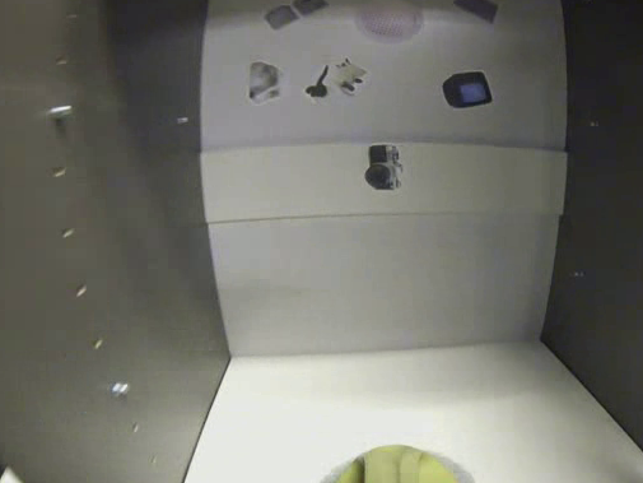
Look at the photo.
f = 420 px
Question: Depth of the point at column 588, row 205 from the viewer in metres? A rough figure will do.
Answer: Approx. 0.32 meters

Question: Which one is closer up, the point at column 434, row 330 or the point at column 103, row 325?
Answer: The point at column 103, row 325

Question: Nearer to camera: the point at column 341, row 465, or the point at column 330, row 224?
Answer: The point at column 341, row 465

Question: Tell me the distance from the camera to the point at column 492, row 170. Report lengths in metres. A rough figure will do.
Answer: Approx. 0.37 meters

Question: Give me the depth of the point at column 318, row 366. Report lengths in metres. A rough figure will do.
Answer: Approx. 0.40 meters

